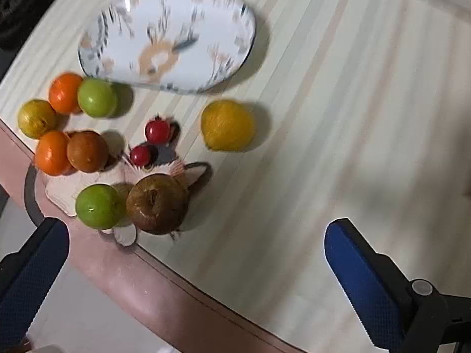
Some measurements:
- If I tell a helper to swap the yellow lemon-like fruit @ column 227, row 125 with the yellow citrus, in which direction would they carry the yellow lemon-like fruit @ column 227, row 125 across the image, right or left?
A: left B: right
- A
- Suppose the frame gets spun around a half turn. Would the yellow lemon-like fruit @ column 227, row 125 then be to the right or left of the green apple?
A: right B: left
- B
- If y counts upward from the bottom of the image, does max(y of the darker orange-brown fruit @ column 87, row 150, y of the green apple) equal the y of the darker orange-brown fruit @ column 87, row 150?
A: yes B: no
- A
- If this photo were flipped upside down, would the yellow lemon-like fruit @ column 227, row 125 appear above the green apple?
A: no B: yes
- A
